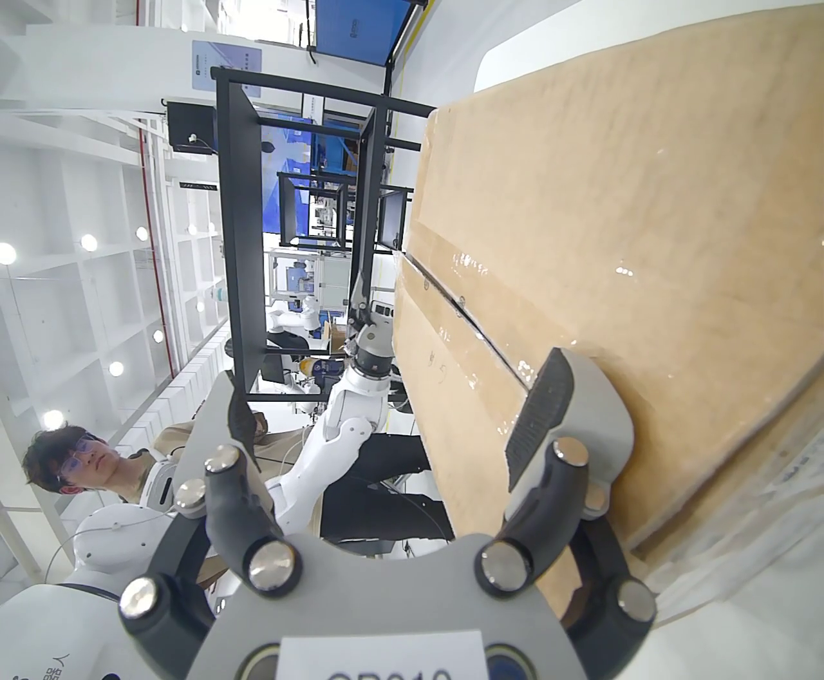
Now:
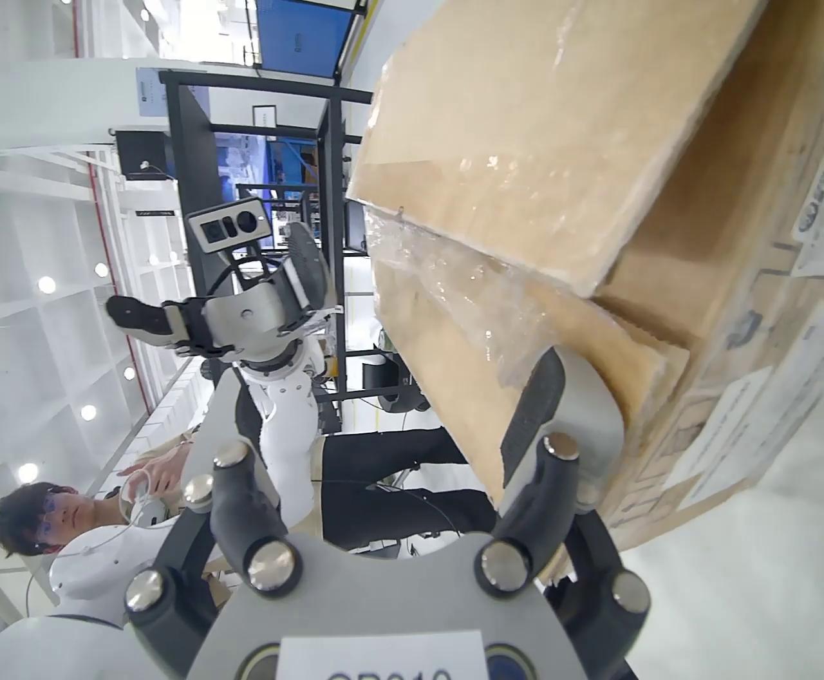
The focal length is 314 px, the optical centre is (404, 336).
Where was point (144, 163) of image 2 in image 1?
[192, 136]
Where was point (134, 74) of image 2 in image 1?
[191, 47]
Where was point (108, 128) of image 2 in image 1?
[161, 98]
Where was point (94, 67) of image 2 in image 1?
[151, 36]
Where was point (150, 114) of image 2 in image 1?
[202, 88]
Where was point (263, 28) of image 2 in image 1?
[321, 10]
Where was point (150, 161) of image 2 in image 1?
[198, 134]
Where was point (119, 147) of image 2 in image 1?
[169, 119]
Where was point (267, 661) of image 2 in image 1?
on the gripper
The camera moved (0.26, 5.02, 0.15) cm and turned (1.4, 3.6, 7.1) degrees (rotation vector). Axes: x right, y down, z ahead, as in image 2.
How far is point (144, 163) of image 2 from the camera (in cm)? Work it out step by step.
In image 1: (192, 136)
Lens distortion: too large to triangulate
Depth by eye ≈ 317.1 cm
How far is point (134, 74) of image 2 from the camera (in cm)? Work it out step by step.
In image 1: (191, 47)
Lens distortion: too large to triangulate
Depth by eye ≈ 281.3 cm
